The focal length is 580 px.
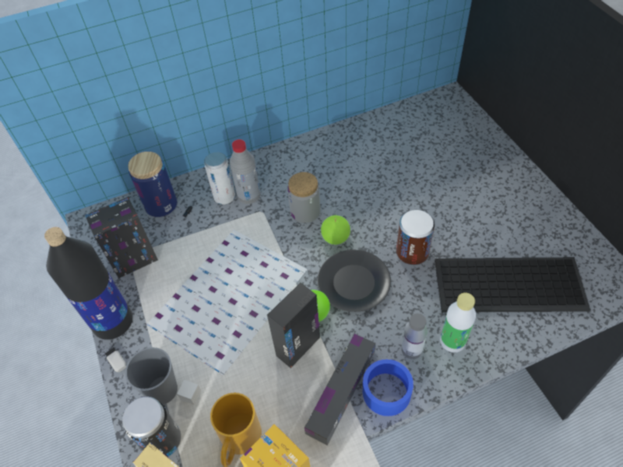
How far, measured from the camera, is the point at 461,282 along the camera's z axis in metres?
1.226

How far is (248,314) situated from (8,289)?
1.367m

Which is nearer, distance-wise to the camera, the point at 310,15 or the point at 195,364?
the point at 195,364

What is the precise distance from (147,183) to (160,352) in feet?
1.339

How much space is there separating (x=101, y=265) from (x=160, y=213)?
324mm

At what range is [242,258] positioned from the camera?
4.294ft

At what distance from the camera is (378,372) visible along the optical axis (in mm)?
1118

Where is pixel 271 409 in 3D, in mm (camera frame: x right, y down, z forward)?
(-76, 335, 1096)

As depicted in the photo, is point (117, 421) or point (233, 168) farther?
point (233, 168)

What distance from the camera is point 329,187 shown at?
56.24 inches

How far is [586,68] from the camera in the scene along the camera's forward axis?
117.2cm

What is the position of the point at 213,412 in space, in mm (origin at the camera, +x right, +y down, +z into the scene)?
(-170, 312, 1002)

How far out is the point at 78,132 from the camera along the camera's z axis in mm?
1262

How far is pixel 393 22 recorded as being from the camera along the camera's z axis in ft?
4.585

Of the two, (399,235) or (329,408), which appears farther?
(399,235)

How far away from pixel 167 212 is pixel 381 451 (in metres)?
0.969

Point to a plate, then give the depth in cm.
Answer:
(354, 280), 125.7 cm

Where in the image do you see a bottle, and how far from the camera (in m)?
(458, 324), 1.061 m

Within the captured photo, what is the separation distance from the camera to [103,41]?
1135 mm
